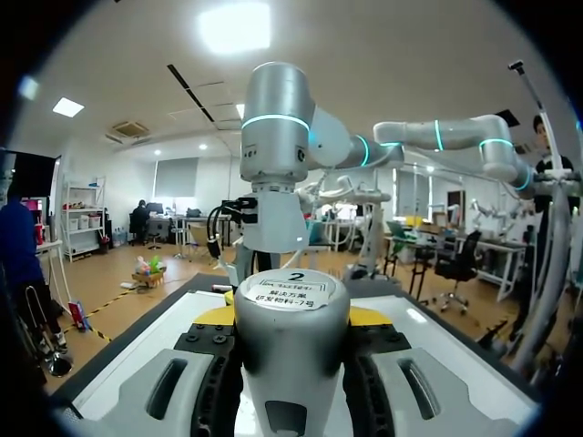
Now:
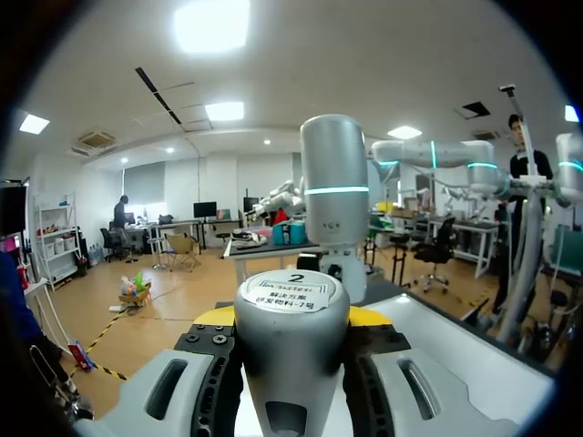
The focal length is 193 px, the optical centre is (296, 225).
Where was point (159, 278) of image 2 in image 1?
[177, 266]
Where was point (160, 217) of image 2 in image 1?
[188, 210]
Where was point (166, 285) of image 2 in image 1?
[182, 273]
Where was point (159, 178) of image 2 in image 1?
[191, 174]
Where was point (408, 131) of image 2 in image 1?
hidden
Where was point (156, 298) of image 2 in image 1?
[168, 282]
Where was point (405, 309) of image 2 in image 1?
[394, 310]
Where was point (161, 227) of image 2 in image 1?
[188, 219]
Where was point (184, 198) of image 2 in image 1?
[214, 195]
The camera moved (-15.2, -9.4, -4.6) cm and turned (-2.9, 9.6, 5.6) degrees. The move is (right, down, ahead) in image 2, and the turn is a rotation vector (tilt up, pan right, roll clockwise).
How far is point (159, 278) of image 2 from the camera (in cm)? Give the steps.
In image 1: (177, 266)
Lens distortion: too large to triangulate
Depth by eye: about 255.5 cm
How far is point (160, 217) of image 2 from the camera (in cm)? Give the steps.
In image 1: (188, 210)
Lens distortion: too large to triangulate
Depth by eye: about 400.6 cm
